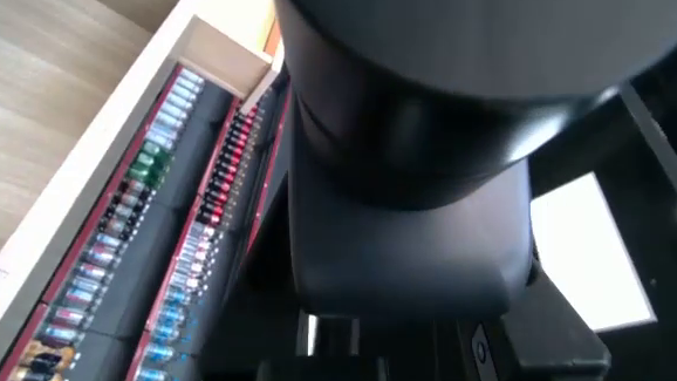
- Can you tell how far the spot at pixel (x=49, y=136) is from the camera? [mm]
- 495 mm or so.
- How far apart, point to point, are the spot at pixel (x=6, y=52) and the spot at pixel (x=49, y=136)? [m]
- I'd say 0.138 m.
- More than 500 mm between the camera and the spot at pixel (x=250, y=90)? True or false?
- True.
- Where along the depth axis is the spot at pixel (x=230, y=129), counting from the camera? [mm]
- Its depth is about 2454 mm.
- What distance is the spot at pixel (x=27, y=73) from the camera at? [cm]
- About 51.6 cm.
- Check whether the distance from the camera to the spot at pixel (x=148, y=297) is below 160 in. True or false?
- True.
